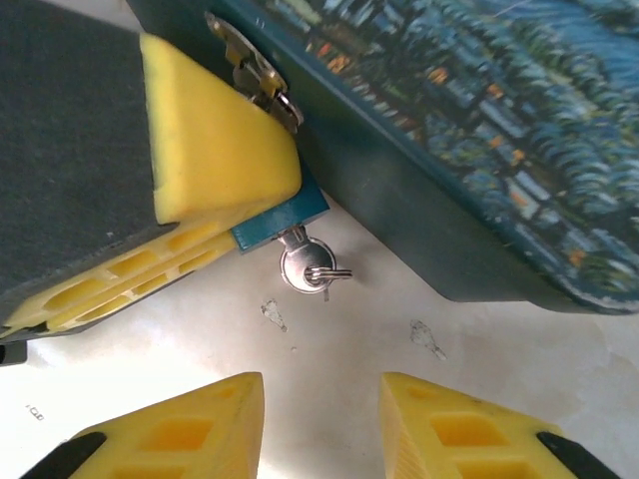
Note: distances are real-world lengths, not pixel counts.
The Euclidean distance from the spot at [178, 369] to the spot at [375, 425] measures 6.9 cm.
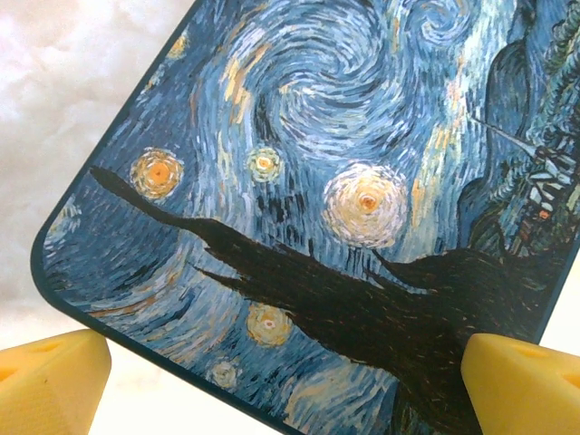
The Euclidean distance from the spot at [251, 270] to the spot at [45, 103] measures 13.7 cm.
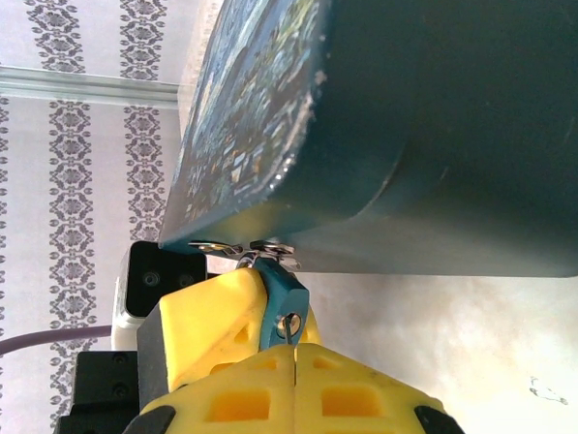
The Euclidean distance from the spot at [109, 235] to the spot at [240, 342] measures 68.7 cm.
